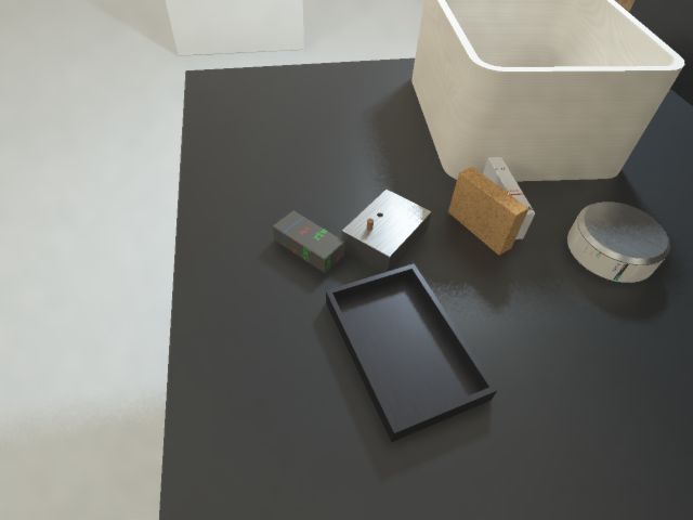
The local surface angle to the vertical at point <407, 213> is 90 deg.
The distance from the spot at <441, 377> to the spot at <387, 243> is 132 millimetres.
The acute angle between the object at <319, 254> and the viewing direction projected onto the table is 54 deg.
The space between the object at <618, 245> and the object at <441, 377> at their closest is 162 millimetres.
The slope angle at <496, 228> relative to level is 90 deg.
